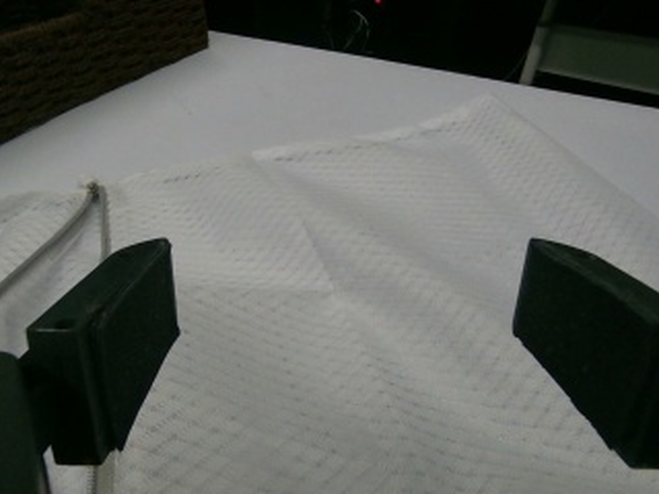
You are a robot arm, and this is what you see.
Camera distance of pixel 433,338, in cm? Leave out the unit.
20.2
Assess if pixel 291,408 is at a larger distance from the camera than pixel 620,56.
No
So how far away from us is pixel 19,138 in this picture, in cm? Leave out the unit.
34.4
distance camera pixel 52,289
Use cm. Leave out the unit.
22.1
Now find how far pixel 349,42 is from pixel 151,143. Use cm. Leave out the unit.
164.3
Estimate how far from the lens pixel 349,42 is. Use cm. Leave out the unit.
178.9
